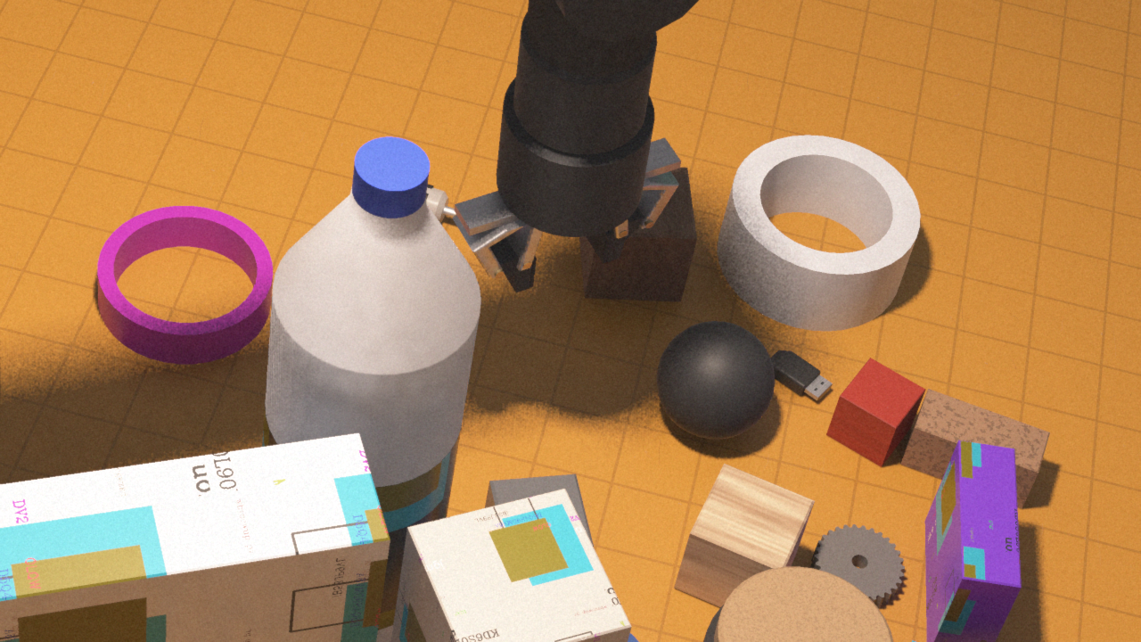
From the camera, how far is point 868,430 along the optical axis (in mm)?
1282

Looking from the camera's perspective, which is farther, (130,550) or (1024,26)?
(1024,26)

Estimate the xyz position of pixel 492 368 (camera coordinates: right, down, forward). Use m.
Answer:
(-0.042, 0.026, 1.303)

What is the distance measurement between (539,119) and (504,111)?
1.21 inches

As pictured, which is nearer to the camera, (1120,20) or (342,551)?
(342,551)

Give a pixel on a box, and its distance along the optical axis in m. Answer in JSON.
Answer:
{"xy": [975, 426], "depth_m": 1.279}

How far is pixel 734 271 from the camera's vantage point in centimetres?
135.8

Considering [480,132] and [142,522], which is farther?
[480,132]

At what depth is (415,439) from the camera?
1031 millimetres

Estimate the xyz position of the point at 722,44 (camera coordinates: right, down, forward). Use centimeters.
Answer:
(9.5, -17.2, 150.0)

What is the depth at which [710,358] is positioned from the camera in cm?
124.9

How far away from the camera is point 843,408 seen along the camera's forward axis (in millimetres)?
1283

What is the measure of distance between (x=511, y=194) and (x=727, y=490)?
0.193m

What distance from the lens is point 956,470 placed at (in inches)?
47.84

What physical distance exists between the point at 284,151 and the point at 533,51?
349mm

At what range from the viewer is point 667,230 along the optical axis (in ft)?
4.306

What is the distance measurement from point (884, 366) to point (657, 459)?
13.4cm

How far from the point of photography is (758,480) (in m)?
1.215
